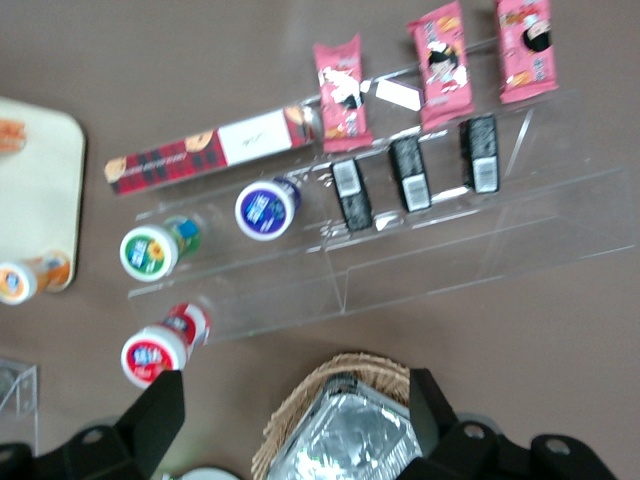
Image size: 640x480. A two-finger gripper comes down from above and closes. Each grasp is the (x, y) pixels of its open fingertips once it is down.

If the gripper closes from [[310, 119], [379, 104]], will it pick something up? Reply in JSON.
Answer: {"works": false, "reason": "blocked"}

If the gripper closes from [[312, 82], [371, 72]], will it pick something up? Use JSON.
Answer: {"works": true}

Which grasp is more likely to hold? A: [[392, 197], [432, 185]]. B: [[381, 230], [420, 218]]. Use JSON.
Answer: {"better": "A", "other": "slips"}

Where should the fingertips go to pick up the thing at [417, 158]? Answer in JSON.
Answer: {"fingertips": [[382, 180], [432, 167]]}

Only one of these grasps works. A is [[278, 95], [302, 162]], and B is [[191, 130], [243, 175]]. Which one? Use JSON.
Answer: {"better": "B", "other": "off_balance"}

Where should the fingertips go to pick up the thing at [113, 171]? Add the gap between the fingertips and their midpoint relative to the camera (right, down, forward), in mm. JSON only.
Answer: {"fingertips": [[204, 126], [221, 180]], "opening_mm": 65, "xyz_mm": [-131, -103, 455]}

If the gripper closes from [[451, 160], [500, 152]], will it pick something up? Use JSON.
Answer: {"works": true}

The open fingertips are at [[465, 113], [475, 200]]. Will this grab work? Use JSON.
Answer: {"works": true}

